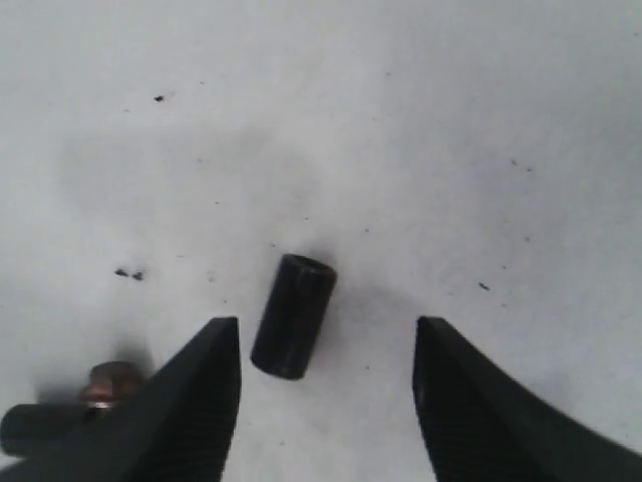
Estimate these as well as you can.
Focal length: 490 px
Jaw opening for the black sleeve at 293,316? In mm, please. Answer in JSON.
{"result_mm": 17}
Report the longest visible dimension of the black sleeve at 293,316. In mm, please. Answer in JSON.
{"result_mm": 36}
